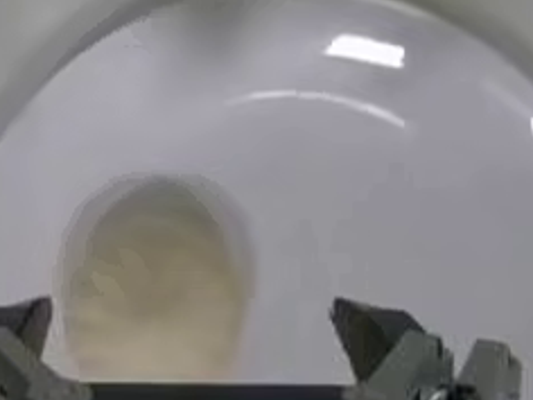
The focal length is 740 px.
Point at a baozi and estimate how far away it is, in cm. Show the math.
Location: (156, 267)
Edge pixels: (68, 280), (247, 280)
Size in the image = 247 - 68 = 179 px
Physical size ≈ 8.1 cm
Distance = focal length × physical size / size in the image = 740 × 8.1 / 179 = 33.5 cm
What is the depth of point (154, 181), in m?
0.336
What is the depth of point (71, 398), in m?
0.150
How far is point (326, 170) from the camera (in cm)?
34.1
